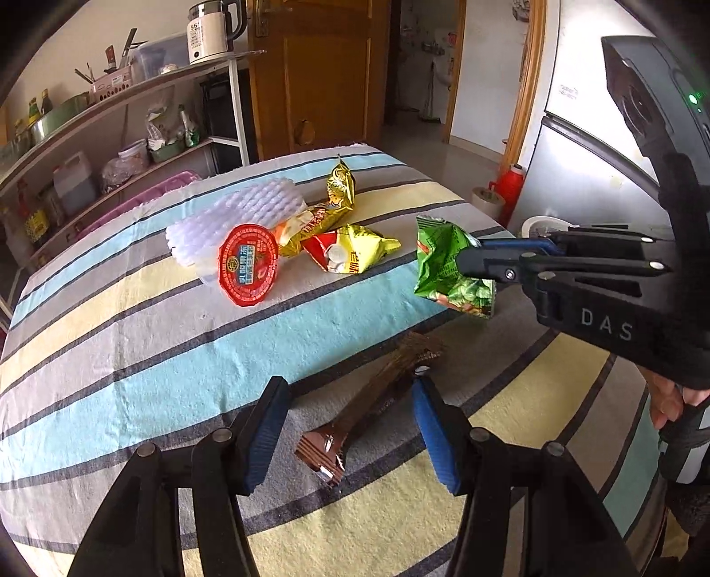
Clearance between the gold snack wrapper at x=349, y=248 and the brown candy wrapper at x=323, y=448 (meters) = 0.049 m
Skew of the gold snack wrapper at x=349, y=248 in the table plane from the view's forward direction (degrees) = 88 deg
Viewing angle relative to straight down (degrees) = 43 deg
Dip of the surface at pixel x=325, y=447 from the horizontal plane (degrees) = 19 deg
